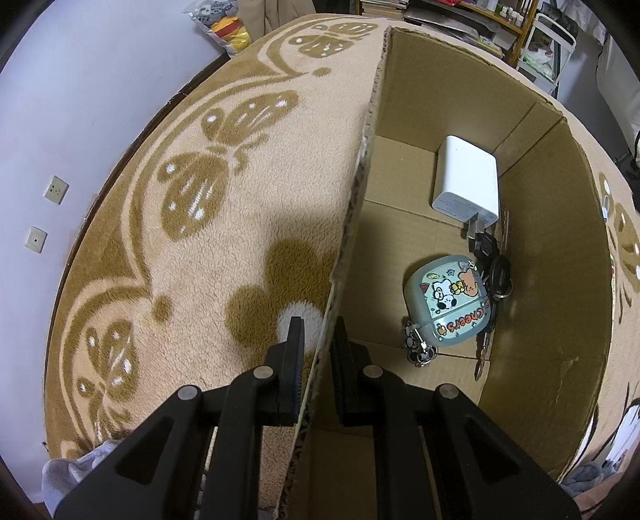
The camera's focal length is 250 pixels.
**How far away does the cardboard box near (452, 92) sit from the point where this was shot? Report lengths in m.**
0.119 m

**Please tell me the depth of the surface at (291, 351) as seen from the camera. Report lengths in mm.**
89 mm

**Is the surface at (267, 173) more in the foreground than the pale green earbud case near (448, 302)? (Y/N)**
N

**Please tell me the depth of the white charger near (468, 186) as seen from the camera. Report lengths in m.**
0.146 m

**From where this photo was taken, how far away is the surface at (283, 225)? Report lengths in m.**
0.183 m

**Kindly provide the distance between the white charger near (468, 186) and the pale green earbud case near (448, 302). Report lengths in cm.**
8.4 cm

